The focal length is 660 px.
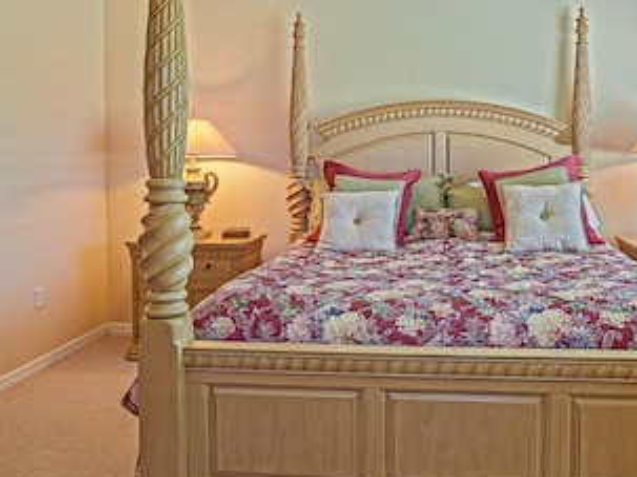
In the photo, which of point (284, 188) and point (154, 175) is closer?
point (154, 175)

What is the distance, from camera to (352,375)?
221 centimetres

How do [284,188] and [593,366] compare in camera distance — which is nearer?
[593,366]

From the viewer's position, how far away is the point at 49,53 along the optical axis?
166 inches

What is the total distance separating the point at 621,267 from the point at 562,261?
273 mm

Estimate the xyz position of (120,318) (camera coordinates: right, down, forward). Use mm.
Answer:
(-1410, 554, 5088)

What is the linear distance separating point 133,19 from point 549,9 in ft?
9.67

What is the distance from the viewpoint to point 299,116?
4389 millimetres

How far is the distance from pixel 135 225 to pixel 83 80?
1.07 metres

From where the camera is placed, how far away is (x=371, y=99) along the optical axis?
4524mm

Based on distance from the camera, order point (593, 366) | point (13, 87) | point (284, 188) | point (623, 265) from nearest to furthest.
1. point (593, 366)
2. point (623, 265)
3. point (13, 87)
4. point (284, 188)

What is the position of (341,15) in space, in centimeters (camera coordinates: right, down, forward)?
(16, -156, 448)

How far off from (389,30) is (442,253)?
74.4 inches

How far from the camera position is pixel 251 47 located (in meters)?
4.65

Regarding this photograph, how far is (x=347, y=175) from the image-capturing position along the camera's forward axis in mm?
3967

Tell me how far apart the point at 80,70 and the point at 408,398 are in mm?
3461

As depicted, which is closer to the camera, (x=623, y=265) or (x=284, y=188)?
(x=623, y=265)

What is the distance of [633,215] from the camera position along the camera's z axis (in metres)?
4.28

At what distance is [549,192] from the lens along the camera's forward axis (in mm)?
3442

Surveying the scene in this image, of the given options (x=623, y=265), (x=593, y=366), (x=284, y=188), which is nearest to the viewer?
(x=593, y=366)

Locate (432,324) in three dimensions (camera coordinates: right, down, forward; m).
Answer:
(0.39, 0.28, 2.25)

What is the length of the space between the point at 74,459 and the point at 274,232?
206 centimetres

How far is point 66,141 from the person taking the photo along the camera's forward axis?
4.47m
